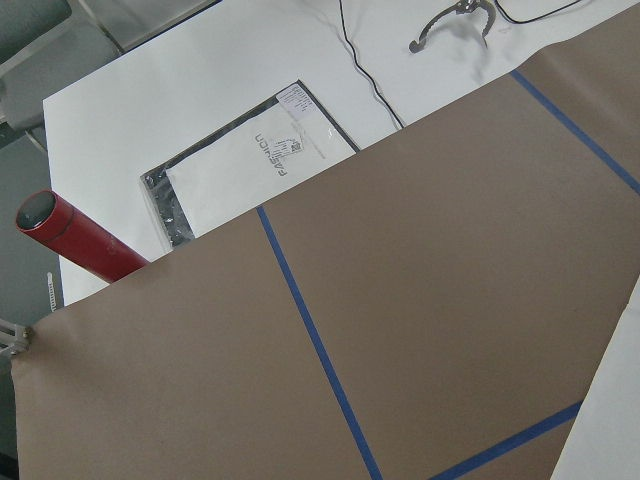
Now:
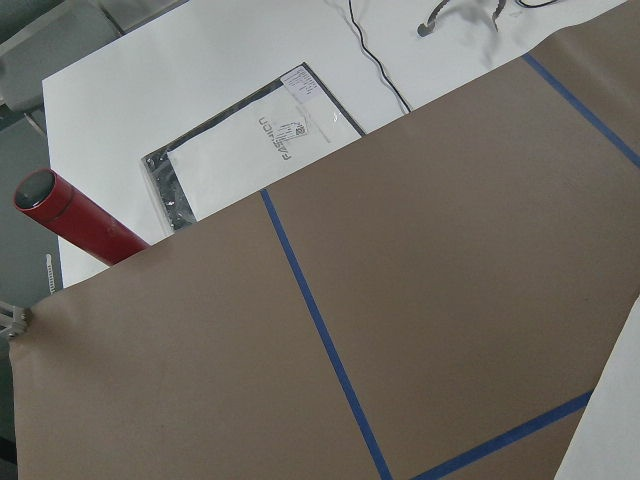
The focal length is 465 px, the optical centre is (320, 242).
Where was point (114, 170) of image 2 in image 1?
[114, 188]
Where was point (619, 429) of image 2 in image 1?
[609, 438]
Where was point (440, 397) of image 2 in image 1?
[434, 409]
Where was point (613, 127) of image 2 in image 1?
[599, 141]
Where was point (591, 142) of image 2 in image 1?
[578, 156]
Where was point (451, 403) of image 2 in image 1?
[445, 415]
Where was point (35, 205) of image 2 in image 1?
[36, 226]
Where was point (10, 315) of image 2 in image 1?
[12, 334]
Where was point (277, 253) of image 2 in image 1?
[273, 269]
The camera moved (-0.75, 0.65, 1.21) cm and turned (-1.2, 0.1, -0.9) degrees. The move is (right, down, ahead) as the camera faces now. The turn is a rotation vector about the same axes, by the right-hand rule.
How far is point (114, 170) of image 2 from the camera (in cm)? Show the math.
Match in image 1: (114, 188)
Lens distortion: small
Without the rotation = (114, 188) rotated by (1.2, -0.1, 0.9) degrees = (113, 175)
Disparity in y = 175 - 170 = 5 px, too small to triangulate
Depth by eye: about 88.8 cm
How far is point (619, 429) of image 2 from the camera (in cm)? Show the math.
Match in image 1: (609, 438)
Lens distortion: small
Without the rotation = (609, 438) rotated by (1.2, -0.1, 0.9) degrees = (602, 431)
Disparity in x = 602 - 619 = -17 px
Pixels from centre = 602 - 320 = 282 px
Depth = (focal length * move right - pixels from centre * move ahead) / disparity = (465 * (-0.75) - 282 * 1.21) / (-17) = (-348.75 - 341.22) / (-17) = -689.97 / (-17) = 40.6 cm
